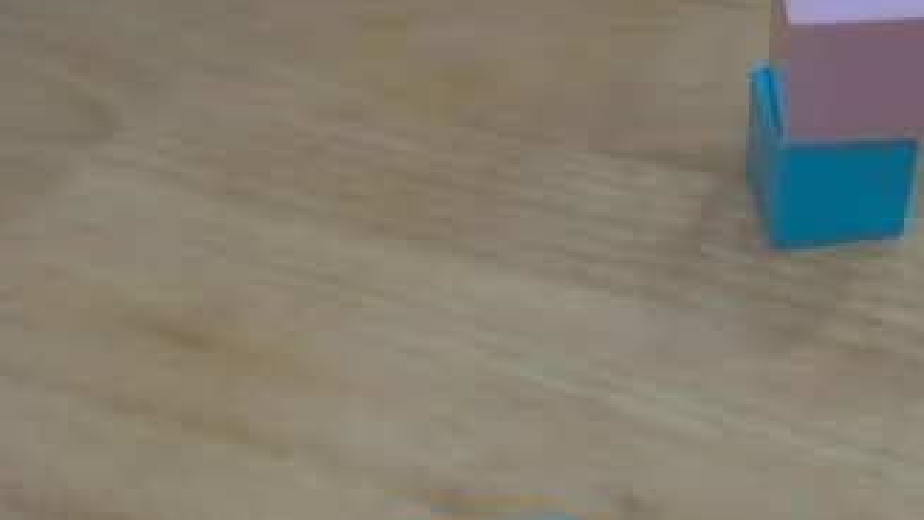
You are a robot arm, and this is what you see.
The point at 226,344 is 0.0 centimeters above the table.
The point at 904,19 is 5.9 centimeters above the table.
